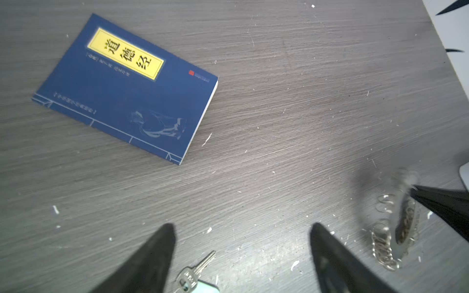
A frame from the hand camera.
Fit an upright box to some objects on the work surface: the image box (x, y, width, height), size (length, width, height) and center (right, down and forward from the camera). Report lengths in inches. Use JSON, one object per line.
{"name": "blue book", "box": [32, 14, 186, 151], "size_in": [7.3, 5.1, 0.8], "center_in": [-5.2, -2.8, 8.9]}

